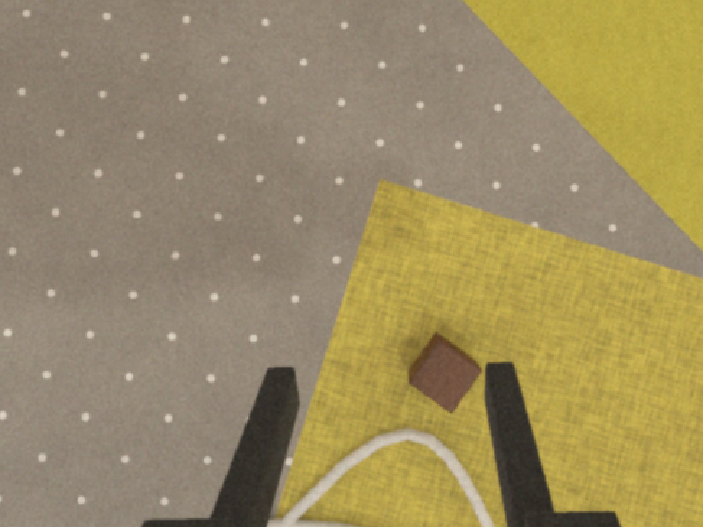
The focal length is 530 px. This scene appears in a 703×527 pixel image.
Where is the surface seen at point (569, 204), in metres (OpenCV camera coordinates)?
(0.120, -0.033, 0.277)

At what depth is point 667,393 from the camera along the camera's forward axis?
0.902 feet

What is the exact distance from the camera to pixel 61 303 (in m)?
0.30

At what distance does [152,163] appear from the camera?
0.30 metres

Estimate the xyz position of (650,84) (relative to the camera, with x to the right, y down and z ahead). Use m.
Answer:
(0.629, -0.377, 1.022)

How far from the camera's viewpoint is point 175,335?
29.8cm

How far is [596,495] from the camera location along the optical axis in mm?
280

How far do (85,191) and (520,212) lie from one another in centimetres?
23.6

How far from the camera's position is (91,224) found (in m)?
0.30

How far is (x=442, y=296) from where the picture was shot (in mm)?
284

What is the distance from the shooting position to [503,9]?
1045 mm

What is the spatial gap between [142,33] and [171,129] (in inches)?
2.17

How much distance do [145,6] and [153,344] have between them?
0.18 metres
